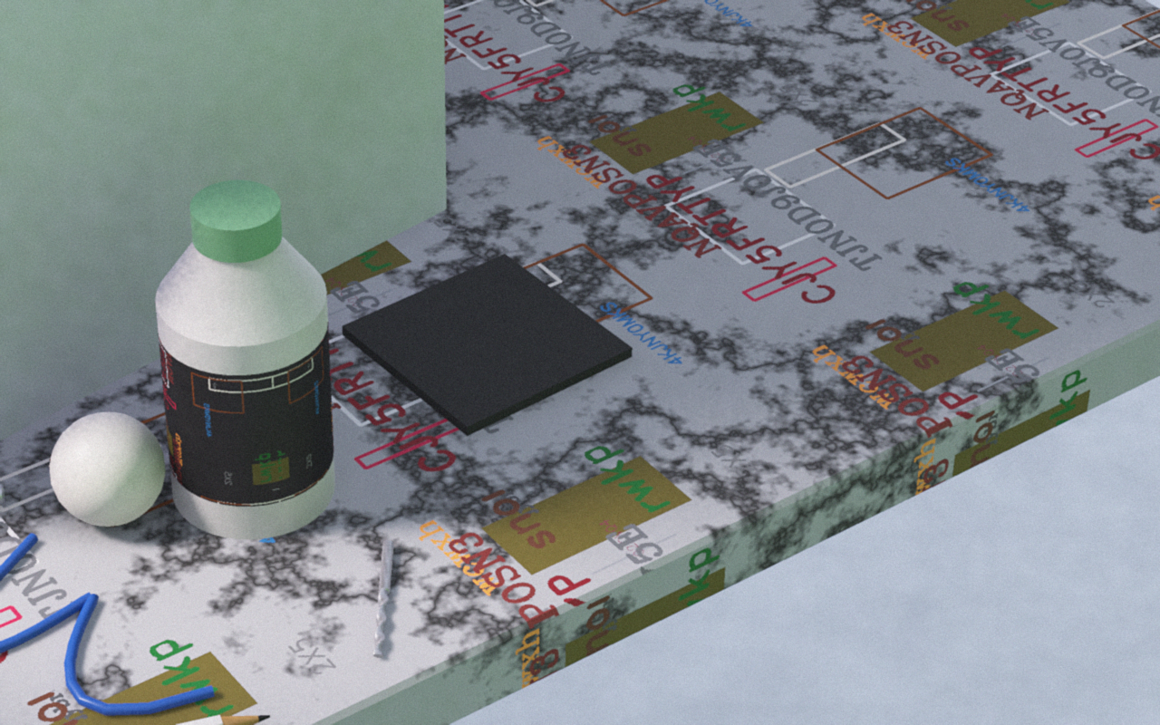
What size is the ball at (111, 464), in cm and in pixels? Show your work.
Real span ~ 3.9 cm
Edges: (67, 509), (147, 429)
Span in pixels = sqrt((147 - 67)**2 + (509 - 429)**2) = 113 px
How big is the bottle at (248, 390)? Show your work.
Real span ~ 12.9 cm
Edges: (231, 180), (260, 539)
Span in pixels = sqrt((260 - 231)**2 + (539 - 180)**2) = 360 px
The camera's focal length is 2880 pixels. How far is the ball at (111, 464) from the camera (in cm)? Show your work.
Distance = focal length * real span / span in pixels = 2880 * 3.9 / 113 = 99.4 cm
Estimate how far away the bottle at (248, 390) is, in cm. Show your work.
Distance = focal length * real span / span in pixels = 2880 * 12.9 / 360 = 103.2 cm
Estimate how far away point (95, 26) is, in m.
0.99
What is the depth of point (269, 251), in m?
0.96
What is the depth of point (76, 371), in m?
1.06
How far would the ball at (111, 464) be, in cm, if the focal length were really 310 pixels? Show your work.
Distance = focal length * real span / span in pixels = 310 * 3.9 / 113 = 10.7 cm
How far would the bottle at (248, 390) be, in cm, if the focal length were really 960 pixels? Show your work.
Distance = focal length * real span / span in pixels = 960 * 12.9 / 360 = 34.4 cm
